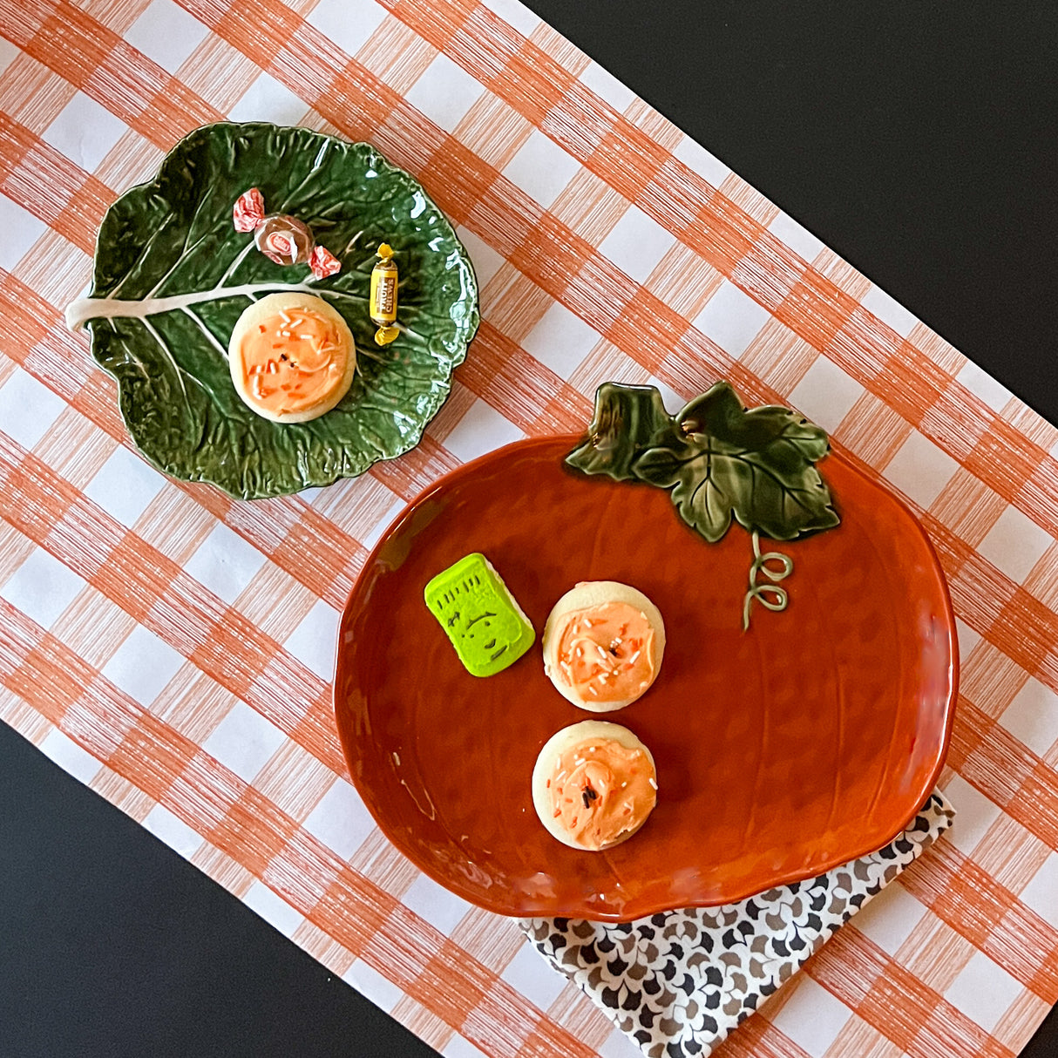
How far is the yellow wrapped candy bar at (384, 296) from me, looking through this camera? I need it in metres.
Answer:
0.752
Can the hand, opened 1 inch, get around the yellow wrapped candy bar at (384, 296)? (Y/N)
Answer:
Y.
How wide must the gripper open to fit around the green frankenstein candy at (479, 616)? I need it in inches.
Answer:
1.5
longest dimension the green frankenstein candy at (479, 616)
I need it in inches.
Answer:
2.3
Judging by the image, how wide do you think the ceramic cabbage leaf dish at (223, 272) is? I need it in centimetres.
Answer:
19.8
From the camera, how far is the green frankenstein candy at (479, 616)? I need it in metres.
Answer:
0.749
